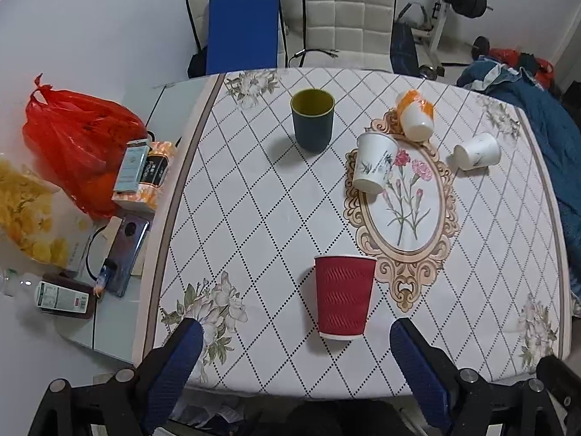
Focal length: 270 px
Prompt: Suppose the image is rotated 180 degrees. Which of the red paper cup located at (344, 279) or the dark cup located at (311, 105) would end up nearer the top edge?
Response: The red paper cup.

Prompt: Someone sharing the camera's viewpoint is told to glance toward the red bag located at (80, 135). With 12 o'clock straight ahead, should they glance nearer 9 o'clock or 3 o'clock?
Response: 9 o'clock.

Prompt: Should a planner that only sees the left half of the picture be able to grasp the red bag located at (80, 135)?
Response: Yes.

